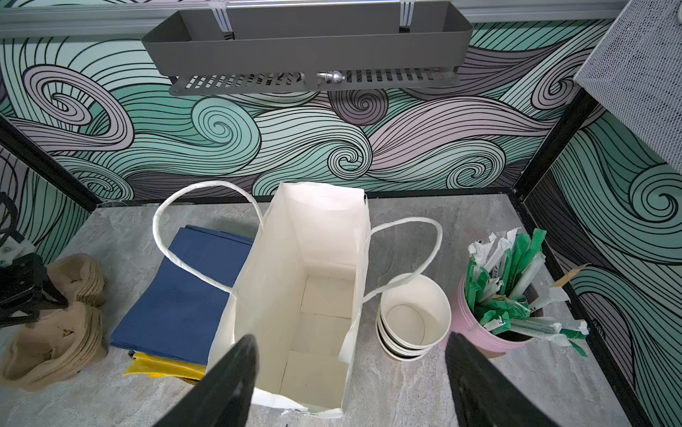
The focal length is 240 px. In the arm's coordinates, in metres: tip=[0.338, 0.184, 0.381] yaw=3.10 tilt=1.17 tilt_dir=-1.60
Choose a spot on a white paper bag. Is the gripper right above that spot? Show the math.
White paper bag: at (313, 295)
Spot straight below the gripper: (355, 406)
Gap right in the picture ≈ -0.081 m
Gap up in the picture ≈ 0.168 m
Picture right, in the arm's axes = (cos(yaw), sin(yaw)) = (cos(3.10), sin(3.10)) = (-0.999, 0.042)
Picture up, in the arm's axes = (-sin(yaw), cos(yaw)) = (-0.042, -0.999)
Move = gap right × picture right + gap up × picture up = -0.081 × (-0.999, 0.042) + 0.168 × (-0.042, -0.999) = (0.074, -0.171) m
Target = tip + move = (0.338, 0.184) + (0.074, -0.171) = (0.412, 0.013) m
Distance to move = √(0.074² + (-0.171)²) = 0.186 m
Lined up (within 0.02 m)? 0.186 ≥ 0.02, so no
